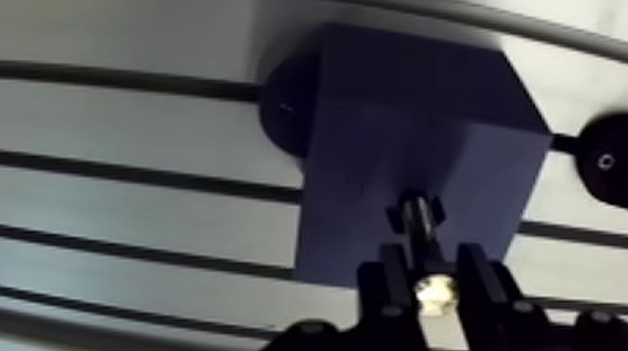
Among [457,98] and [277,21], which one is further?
[277,21]

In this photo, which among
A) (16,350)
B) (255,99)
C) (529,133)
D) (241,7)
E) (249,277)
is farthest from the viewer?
(16,350)

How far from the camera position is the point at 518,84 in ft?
0.69

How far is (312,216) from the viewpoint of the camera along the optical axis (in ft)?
0.66

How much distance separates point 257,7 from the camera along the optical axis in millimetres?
234

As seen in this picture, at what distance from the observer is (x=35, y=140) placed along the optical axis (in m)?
0.27

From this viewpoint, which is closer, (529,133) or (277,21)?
(529,133)

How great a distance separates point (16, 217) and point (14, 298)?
7.0 cm

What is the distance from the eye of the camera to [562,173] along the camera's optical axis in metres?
0.27

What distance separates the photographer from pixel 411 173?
0.19 metres

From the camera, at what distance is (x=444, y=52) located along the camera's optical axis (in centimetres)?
22.5

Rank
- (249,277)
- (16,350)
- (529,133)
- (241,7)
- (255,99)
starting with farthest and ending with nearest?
(16,350)
(249,277)
(255,99)
(241,7)
(529,133)

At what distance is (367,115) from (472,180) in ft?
0.14

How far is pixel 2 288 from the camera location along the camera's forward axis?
1.112 ft

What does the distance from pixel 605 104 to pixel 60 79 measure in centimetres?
24.6

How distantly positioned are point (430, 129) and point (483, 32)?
77 mm

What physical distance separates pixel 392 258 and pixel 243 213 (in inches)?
5.48

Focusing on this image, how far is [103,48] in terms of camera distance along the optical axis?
0.24 meters

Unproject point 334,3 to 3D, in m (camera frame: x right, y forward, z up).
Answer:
(0.008, 0.232, 0.068)

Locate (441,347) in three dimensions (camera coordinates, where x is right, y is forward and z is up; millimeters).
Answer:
(75, 339, -100)

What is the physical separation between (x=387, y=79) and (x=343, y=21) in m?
0.05

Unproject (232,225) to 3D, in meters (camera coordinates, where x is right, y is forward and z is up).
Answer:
(-0.040, 0.295, -0.025)

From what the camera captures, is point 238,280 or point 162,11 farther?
point 238,280
